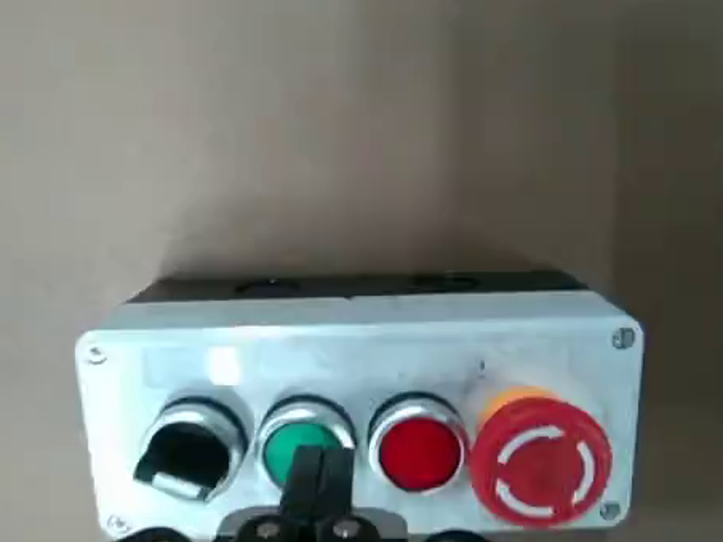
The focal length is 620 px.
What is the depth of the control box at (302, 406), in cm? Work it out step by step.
True span ≈ 16.8 cm
Endpoints: (83, 412), (638, 398)
Apparent span = √((638 − 83)² + (412 − 398)²) = 555 px
Depth = focal length × true span ÷ apparent span = 620 × 16.8 ÷ 555 = 18.8 cm
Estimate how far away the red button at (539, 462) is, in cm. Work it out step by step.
True span ≈ 3.8 cm
Endpoints: (471, 462), (610, 462)
Apparent span = 610 − 471 = 139 px
Depth = focal length × true span ÷ apparent span = 620 × 3.8 ÷ 139 = 16.9 cm
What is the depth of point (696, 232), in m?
0.240
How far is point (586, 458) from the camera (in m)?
0.167
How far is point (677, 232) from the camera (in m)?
0.240
